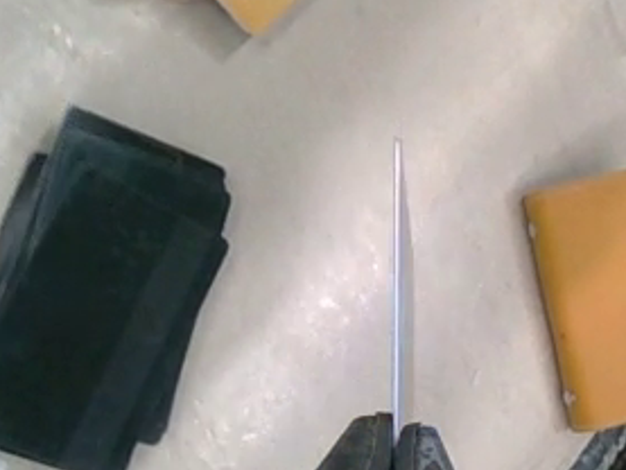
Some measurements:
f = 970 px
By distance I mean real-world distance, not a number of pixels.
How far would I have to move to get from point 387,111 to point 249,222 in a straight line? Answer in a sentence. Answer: It's about 7.4 cm.
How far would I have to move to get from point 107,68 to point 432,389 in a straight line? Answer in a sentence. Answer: It's about 16.8 cm.
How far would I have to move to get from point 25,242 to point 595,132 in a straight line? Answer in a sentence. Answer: It's about 25.2 cm.
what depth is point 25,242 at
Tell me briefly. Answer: Somewhere near 30.0 cm.
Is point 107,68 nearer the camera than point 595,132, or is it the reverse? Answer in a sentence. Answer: That would be point 107,68.
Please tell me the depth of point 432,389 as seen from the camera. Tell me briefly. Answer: Looks like 38.0 cm.
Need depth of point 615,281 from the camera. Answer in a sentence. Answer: I'd say 39.3 cm.
